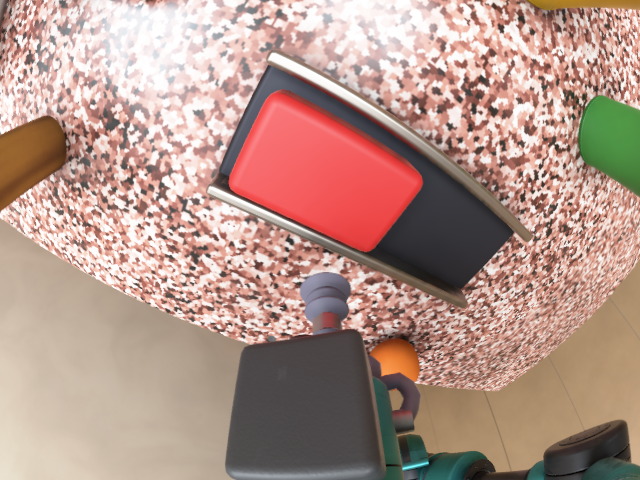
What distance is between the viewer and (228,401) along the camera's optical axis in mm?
1207

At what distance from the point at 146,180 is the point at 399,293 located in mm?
201

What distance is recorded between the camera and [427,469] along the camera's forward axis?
28.0 cm

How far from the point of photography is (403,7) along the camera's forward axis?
0.102 meters

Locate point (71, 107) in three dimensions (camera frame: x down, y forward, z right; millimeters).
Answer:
(-86, 115, -162)

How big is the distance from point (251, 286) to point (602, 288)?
457mm

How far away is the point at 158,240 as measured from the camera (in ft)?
0.577

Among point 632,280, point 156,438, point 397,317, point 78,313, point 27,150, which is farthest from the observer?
point 78,313

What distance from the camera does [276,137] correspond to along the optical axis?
105 millimetres

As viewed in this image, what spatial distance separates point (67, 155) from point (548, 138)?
1.108 feet

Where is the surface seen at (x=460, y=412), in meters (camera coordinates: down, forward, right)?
(0.721, 0.903, 0.587)

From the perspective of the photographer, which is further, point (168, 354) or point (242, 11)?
point (168, 354)

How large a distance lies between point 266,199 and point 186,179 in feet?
0.223

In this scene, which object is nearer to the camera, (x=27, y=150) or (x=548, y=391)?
(x=27, y=150)

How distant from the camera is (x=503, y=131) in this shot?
13.9cm

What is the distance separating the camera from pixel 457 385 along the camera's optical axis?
13.20 inches

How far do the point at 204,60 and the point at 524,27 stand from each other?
0.610 ft

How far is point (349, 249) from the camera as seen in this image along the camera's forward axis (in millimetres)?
157

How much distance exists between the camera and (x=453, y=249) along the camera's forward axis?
179mm

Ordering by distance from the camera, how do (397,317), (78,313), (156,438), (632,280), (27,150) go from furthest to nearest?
(78,313), (156,438), (632,280), (397,317), (27,150)

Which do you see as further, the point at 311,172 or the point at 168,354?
the point at 168,354

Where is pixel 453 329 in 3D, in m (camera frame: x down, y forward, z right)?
(0.090, 0.248, 0.134)

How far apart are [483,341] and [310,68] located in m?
0.318
